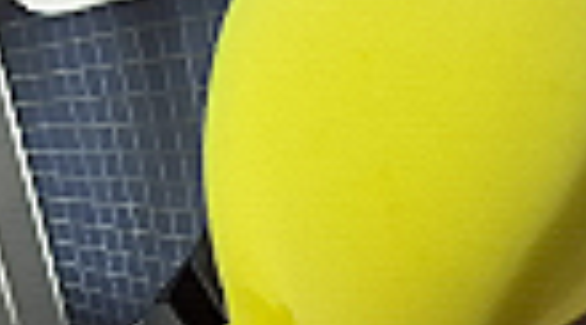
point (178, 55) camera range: 715 millimetres
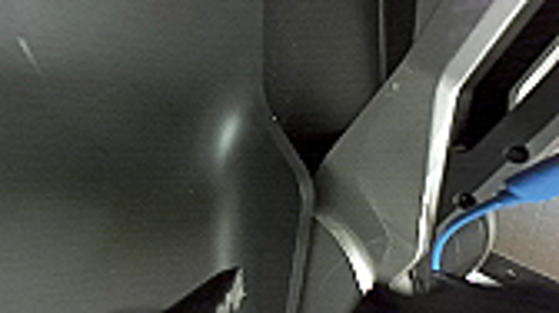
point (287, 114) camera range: 245 millimetres
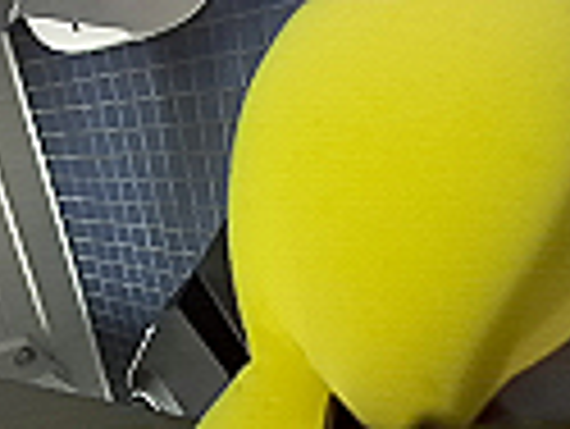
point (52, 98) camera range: 924 millimetres
